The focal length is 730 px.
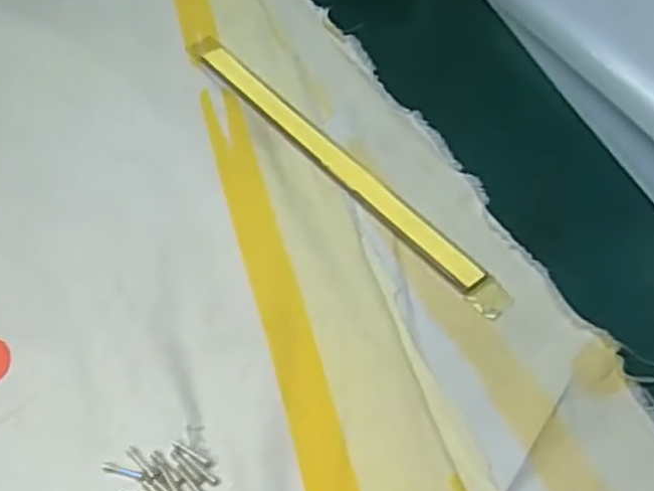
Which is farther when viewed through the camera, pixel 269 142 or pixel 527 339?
pixel 269 142

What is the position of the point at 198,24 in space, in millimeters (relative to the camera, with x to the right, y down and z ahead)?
(-67, -115, 380)

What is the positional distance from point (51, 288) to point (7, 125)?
9.6cm

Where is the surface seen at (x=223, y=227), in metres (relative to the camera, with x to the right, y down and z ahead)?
(-0.043, -0.007, 0.306)

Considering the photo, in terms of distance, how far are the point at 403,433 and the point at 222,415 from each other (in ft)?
0.210

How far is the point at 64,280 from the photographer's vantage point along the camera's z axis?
294 millimetres

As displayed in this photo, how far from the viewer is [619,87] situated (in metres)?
0.340

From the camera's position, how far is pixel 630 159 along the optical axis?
1.051 ft

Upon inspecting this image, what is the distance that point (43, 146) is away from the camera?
1.097ft

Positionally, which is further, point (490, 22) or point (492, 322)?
point (490, 22)

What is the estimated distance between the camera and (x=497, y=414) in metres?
0.256

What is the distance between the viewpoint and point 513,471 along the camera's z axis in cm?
24.3

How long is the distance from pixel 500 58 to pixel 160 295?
202 millimetres

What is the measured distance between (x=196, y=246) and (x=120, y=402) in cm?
7.1

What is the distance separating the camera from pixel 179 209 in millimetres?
313

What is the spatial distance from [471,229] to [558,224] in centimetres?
3.6

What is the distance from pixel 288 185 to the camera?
317mm

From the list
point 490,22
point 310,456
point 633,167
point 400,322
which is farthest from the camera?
point 490,22

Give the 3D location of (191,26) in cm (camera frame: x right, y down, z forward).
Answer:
(-7.0, -11.3, 37.9)

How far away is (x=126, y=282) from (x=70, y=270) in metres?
0.025

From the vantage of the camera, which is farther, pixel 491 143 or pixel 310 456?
pixel 491 143

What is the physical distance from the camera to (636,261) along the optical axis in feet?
0.961

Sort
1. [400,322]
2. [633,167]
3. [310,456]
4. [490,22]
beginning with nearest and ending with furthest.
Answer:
[310,456] < [400,322] < [633,167] < [490,22]
